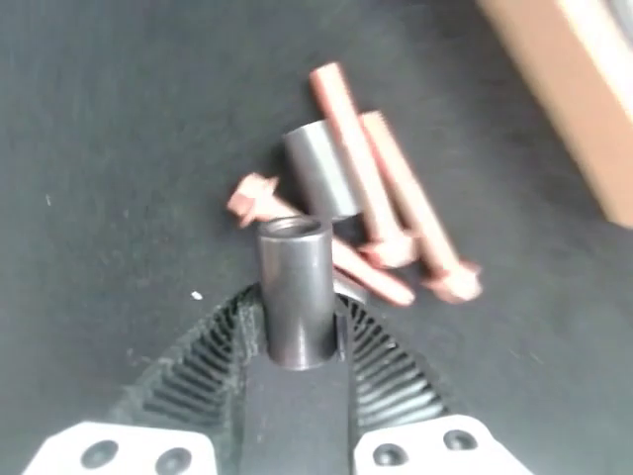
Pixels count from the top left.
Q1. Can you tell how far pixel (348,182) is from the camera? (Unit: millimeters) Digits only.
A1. 171

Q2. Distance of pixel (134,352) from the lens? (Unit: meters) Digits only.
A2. 0.19

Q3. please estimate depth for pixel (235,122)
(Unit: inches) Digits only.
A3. 7

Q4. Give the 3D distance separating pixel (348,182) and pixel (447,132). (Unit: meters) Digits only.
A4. 0.05

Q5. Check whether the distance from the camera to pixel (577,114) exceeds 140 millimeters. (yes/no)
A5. Yes.

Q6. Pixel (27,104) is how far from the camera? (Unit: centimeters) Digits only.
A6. 17

